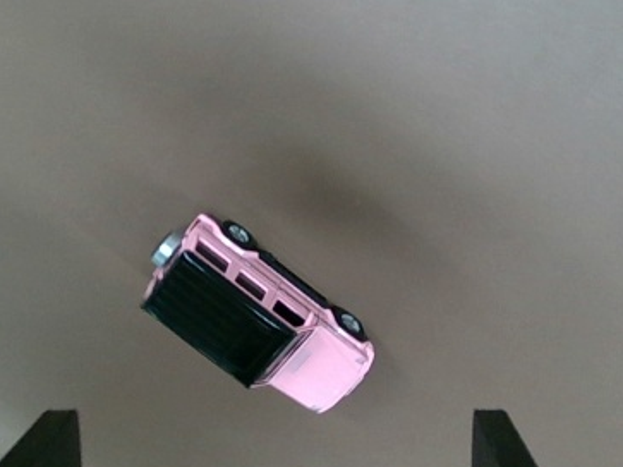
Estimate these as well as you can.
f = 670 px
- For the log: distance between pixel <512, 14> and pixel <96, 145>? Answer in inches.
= 9.1
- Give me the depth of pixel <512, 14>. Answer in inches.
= 12.5
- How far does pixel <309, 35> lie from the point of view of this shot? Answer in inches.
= 13.1
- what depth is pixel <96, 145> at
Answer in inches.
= 14.5
